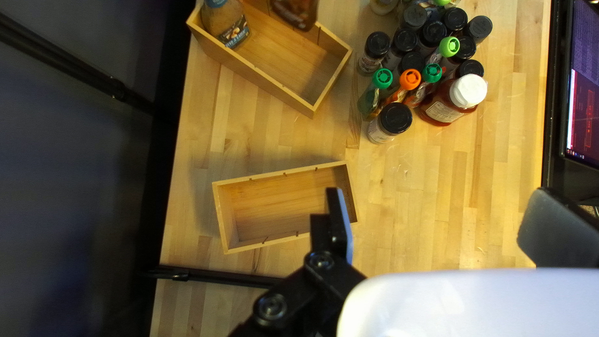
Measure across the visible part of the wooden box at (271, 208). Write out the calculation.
Real span ≈ 26.2 cm
Edges: (217, 218), (352, 195)
Span in pixels = sqrt((352 - 217)^2 + (218 - 195)^2) = 137 px
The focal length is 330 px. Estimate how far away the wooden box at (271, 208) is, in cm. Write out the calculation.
Distance = focal length * real span / span in pixels = 330 * 26.2 / 137 = 63.1 cm
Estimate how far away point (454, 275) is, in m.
0.08
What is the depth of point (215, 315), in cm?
66.5
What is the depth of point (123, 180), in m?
0.77
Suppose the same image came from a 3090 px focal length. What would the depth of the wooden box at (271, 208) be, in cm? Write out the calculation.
Distance = focal length * real span / span in pixels = 3090 * 26.2 / 137 = 590.9 cm
